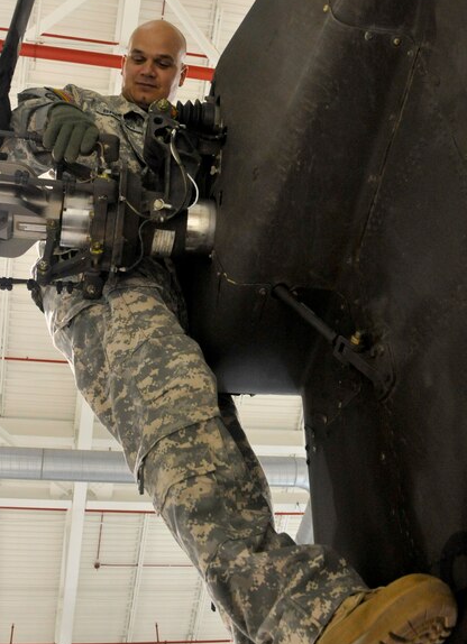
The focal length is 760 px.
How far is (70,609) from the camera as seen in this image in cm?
909

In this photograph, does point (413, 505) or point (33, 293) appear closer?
point (413, 505)

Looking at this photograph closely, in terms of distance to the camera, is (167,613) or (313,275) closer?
(313,275)

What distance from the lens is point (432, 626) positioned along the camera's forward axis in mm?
1422

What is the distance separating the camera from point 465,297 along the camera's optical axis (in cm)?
158

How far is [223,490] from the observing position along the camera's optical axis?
70.9 inches

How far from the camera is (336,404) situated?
6.96 ft

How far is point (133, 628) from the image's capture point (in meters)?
10.1

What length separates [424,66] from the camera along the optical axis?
1.81 metres

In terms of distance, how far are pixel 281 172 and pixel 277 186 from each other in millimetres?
40

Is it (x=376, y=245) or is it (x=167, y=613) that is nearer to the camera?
(x=376, y=245)

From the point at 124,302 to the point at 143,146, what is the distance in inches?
22.9

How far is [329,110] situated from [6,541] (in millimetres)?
8799

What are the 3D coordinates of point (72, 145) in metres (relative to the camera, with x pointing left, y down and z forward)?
(0.47, -0.52, 2.24)

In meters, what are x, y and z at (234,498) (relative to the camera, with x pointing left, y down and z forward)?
(0.00, 0.42, 1.81)

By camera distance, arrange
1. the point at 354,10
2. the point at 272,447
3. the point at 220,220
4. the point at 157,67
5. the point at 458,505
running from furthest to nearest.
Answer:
1. the point at 272,447
2. the point at 157,67
3. the point at 220,220
4. the point at 354,10
5. the point at 458,505

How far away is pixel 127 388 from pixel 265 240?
0.55 m

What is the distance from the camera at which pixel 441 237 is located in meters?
1.67

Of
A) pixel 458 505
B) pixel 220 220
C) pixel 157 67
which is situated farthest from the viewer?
pixel 157 67

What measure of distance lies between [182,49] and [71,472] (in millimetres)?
5706

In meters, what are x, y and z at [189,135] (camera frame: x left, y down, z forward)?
(0.13, -0.56, 2.28)

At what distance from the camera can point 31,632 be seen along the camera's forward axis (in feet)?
32.5

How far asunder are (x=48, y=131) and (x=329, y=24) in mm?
880
